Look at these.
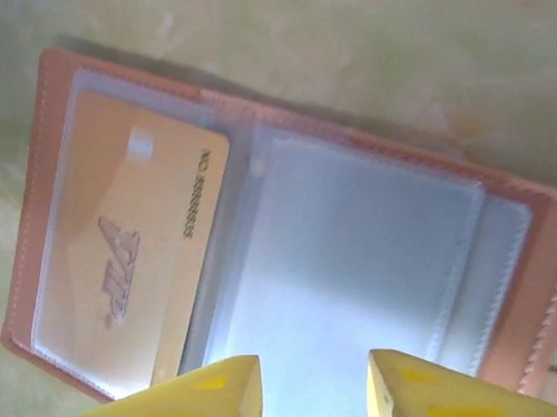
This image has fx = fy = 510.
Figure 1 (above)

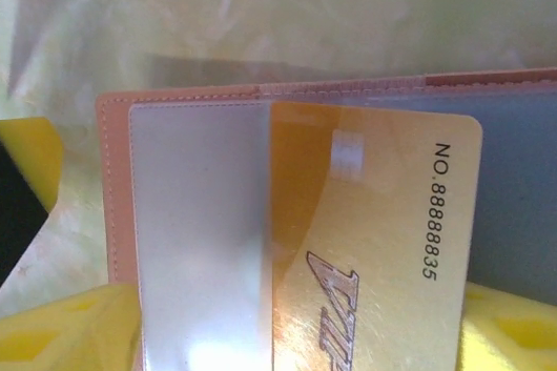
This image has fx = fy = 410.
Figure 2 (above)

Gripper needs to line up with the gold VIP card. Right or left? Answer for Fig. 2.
right
